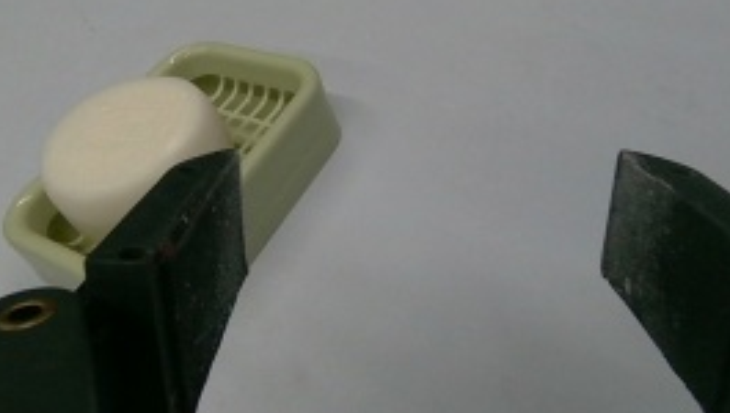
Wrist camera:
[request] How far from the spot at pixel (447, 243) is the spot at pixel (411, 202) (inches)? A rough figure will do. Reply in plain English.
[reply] The spot at pixel (411, 202) and the spot at pixel (447, 243) sit about 1 in from each other.
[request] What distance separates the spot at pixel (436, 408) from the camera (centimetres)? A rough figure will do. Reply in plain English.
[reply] The z-distance from the camera to the spot at pixel (436, 408) is 18 cm.
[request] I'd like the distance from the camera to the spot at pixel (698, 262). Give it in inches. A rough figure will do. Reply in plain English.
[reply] The z-distance from the camera to the spot at pixel (698, 262) is 3 in.
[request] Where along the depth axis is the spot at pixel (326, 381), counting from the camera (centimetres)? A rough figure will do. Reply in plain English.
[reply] In camera coordinates, the spot at pixel (326, 381) has a depth of 19 cm.
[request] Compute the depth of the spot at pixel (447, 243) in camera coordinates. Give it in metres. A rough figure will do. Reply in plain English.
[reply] Looking through the camera, the spot at pixel (447, 243) is about 0.22 m away.
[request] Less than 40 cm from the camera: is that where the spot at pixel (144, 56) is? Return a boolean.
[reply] True
